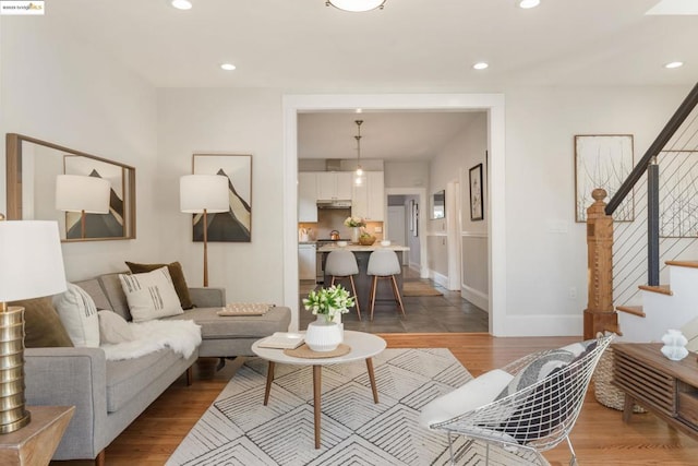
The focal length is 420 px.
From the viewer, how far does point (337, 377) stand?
10.3 feet

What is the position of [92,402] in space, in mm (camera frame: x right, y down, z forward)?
(-1095, 721, 1771)

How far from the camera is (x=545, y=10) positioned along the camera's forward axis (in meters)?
2.86

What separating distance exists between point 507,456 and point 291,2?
2.96 meters

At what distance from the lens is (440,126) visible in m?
6.37

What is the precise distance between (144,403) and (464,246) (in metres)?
5.46

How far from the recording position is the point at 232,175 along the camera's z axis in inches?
171

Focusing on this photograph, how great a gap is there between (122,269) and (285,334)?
1882 mm

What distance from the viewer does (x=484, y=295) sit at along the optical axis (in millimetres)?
5676

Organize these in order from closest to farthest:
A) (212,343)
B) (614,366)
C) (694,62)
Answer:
(614,366) → (212,343) → (694,62)

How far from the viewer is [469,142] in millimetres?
6363

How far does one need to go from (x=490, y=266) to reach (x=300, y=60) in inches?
110

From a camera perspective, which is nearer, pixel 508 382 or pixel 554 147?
pixel 508 382

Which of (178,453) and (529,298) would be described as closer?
(178,453)

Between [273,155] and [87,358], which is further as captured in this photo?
[273,155]

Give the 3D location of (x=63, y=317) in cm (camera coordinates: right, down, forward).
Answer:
(-151, 45, 221)

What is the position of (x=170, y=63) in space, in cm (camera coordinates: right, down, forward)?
(-160, -152, 373)

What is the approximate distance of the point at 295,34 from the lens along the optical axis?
10.5 feet

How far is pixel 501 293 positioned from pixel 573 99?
7.14ft

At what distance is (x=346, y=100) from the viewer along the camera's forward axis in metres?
4.37

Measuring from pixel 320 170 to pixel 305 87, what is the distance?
467 centimetres

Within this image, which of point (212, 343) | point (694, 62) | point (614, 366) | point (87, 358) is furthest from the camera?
point (694, 62)

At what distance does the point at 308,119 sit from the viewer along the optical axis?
5.99 meters
